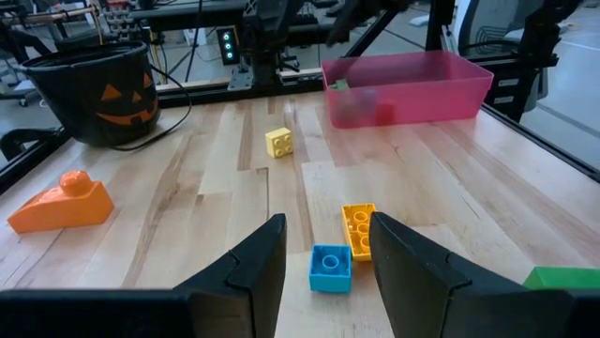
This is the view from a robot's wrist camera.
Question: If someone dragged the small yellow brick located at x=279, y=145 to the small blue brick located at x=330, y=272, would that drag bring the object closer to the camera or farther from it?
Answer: Closer.

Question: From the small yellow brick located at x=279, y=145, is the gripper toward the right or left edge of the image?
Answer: Right.

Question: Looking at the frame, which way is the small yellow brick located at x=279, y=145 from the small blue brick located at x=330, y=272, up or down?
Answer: Up.

